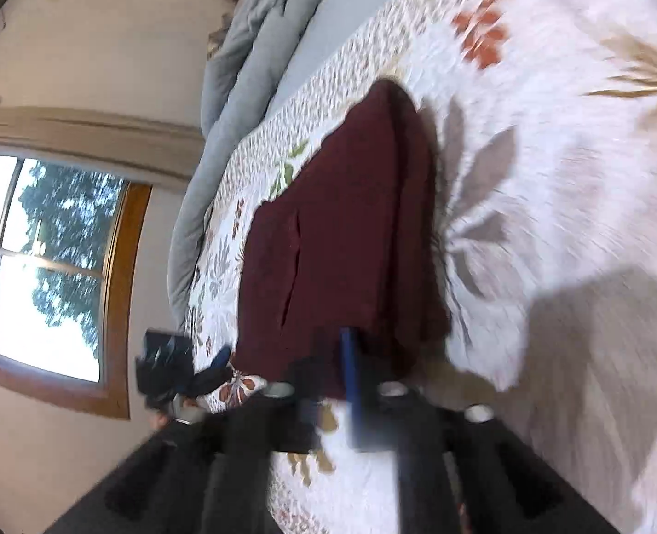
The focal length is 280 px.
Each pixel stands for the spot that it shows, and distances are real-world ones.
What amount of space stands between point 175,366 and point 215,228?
0.50 meters

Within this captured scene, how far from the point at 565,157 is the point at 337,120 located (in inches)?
10.33

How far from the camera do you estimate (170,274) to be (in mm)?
985

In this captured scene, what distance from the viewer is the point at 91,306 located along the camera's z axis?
1.28 metres

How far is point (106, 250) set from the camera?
52.63 inches

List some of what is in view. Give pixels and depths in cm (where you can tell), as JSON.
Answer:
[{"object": "window", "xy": [41, 260]}, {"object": "grey duvet", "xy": [249, 71], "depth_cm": 67.3}, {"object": "pants", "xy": [345, 241]}]

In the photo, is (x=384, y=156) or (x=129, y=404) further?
(x=129, y=404)

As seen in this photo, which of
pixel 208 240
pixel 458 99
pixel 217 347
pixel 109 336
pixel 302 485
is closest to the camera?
pixel 458 99

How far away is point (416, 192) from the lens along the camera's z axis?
0.494 ft

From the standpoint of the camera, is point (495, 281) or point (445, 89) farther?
point (445, 89)

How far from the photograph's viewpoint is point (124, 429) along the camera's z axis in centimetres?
122.4

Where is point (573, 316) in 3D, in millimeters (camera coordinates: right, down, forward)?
(92, 18, 75)

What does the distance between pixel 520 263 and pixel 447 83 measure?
126 mm

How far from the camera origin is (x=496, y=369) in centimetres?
10.0

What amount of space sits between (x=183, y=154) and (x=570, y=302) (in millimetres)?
1743

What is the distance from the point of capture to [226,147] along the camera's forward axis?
2.532ft

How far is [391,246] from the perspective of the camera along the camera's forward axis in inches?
5.92

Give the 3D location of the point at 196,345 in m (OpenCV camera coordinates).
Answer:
(-0.362, 0.213, 0.694)
